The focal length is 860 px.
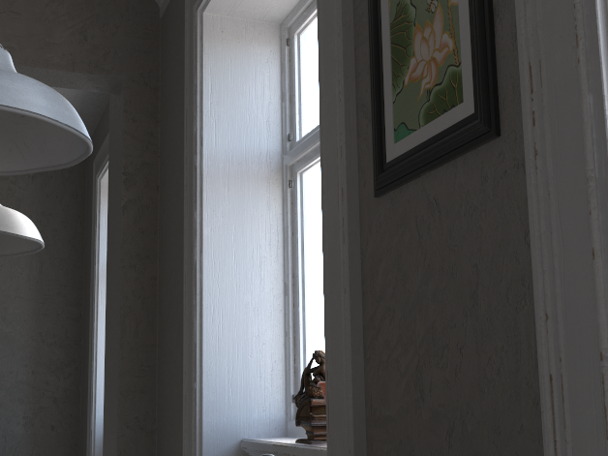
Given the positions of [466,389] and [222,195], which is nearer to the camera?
[466,389]

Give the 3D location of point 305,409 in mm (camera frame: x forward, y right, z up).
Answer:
(3013, 5, -640)

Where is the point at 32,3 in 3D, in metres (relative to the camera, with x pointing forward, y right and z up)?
(4.51, -1.41, 1.17)

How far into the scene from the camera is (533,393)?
1473 mm

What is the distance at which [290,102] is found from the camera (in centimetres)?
388

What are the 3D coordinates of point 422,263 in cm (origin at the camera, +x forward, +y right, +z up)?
(187, 26, -8)

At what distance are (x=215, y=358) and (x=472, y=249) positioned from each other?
207 centimetres

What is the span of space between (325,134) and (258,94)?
5.19 ft

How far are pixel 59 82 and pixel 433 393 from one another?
3477 mm

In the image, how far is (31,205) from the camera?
729 cm

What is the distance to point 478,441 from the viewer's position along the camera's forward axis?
162cm

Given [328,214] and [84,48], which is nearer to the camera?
[328,214]

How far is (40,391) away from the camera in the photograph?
702 cm

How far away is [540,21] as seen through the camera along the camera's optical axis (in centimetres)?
147

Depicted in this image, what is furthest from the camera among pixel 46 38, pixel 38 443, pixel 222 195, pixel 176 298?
pixel 38 443

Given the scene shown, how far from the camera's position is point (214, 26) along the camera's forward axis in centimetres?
386

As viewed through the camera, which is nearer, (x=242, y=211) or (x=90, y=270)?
(x=242, y=211)

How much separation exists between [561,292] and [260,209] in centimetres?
247

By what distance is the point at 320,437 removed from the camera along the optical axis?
300cm

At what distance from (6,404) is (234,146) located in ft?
13.7

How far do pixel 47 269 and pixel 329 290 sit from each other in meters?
5.44

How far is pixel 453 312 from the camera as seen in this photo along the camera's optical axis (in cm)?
174

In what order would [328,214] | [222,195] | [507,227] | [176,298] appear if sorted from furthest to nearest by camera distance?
[176,298], [222,195], [328,214], [507,227]
